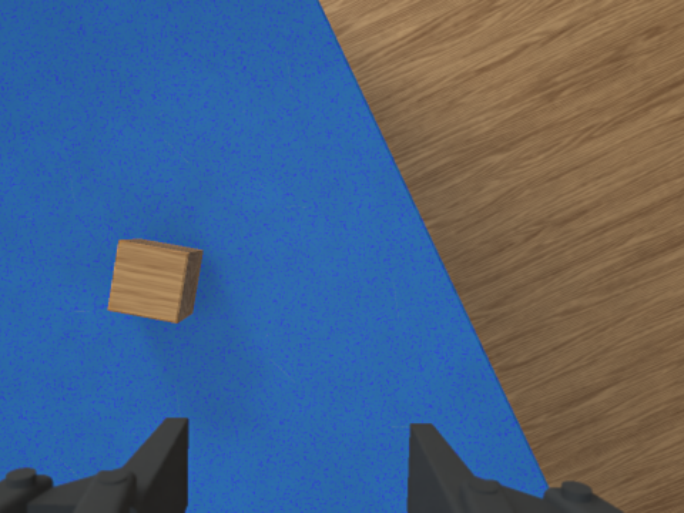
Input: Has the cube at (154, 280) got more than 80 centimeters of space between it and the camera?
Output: No.
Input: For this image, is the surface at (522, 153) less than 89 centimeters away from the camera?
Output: No.
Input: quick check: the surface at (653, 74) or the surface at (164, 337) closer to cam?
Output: The surface at (164, 337).
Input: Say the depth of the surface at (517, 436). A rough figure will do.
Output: 41 centimeters.
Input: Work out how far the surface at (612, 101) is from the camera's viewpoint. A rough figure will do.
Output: 116 centimeters.
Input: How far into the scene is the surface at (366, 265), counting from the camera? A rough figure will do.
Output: 40 centimeters.
